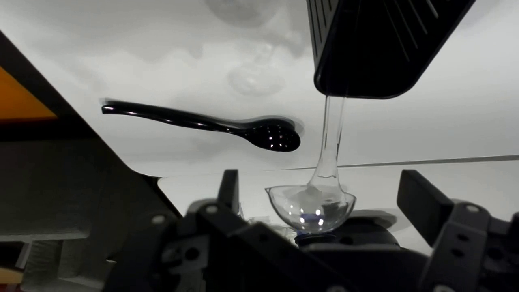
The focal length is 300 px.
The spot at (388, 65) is four inches above the tabletop.
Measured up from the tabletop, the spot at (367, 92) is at four inches.
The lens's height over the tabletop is nine inches.
